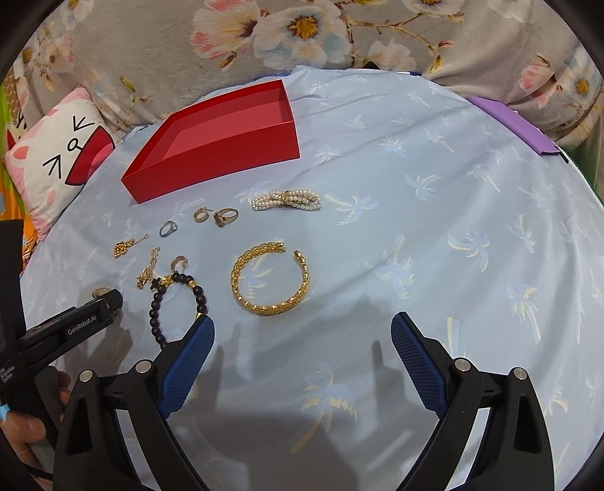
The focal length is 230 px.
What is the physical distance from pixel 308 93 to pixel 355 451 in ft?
1.66

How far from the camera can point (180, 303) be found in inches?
6.61

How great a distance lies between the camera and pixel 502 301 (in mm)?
129

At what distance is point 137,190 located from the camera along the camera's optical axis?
25.1cm

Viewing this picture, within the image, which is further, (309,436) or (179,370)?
(309,436)

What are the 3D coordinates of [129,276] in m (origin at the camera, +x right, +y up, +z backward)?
(-0.181, -0.023, -0.193)

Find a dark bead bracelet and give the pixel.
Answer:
(177, 303)

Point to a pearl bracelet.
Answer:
(287, 200)

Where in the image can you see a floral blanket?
(302, 38)

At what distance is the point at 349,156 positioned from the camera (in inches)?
9.84

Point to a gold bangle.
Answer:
(270, 283)

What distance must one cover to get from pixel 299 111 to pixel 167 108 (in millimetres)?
427

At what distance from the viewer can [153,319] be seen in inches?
6.12

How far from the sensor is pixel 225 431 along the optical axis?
109 mm

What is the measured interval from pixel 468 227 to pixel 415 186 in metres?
0.07

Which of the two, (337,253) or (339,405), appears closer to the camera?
(339,405)

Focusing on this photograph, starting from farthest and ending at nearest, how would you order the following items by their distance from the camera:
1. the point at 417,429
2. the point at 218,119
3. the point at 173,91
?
the point at 173,91 → the point at 218,119 → the point at 417,429

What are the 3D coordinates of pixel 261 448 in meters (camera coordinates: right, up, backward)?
(-0.025, -0.115, -0.101)

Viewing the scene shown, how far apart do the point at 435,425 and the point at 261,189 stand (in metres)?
0.25

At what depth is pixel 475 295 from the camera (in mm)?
137

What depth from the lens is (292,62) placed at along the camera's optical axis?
423mm
